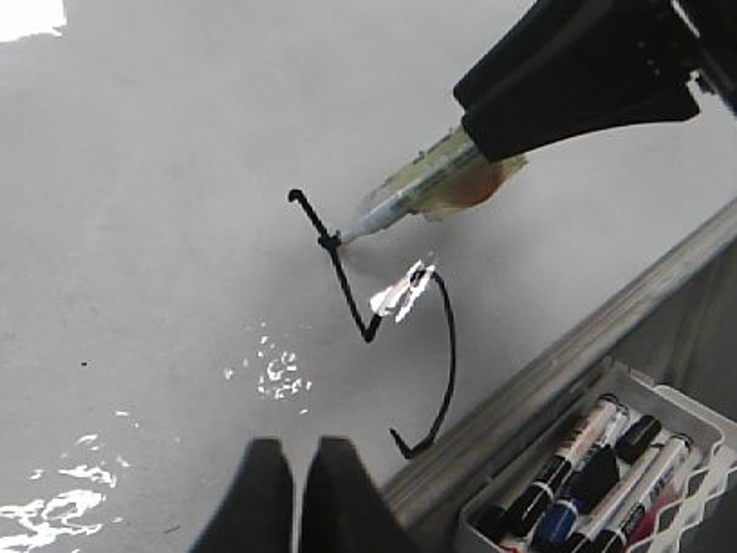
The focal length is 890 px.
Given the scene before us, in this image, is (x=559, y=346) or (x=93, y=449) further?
(x=559, y=346)

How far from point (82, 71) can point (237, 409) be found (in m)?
0.135

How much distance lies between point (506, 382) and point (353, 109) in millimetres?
139

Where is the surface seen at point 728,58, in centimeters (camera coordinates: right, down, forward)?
(10.0, -6.1, 25.7)

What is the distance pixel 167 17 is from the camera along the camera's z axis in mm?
345

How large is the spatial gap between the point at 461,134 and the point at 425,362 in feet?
0.332

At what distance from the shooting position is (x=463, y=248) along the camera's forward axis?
0.411 m

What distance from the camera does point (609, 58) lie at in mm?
289

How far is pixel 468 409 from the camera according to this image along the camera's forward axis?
1.262 ft

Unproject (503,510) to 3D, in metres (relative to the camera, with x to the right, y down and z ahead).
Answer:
(0.079, 0.138, 0.543)

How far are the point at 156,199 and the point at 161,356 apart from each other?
0.191 feet

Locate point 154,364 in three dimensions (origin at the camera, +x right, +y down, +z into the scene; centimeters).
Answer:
(-7.3, 3.0, 30.1)

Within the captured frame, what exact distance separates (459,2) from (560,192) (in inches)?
4.34

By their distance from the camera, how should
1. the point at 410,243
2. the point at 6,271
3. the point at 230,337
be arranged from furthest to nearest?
1. the point at 410,243
2. the point at 230,337
3. the point at 6,271

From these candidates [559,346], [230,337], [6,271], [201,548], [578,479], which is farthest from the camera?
[578,479]

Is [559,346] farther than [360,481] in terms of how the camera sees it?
Yes

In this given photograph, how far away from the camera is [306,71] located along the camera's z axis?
1.254 feet

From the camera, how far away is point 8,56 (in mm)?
299

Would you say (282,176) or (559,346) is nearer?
(282,176)

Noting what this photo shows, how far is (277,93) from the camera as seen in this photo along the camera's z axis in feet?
1.210

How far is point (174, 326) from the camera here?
309mm

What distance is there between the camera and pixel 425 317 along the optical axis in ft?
1.262

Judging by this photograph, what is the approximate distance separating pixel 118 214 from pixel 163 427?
2.99 inches
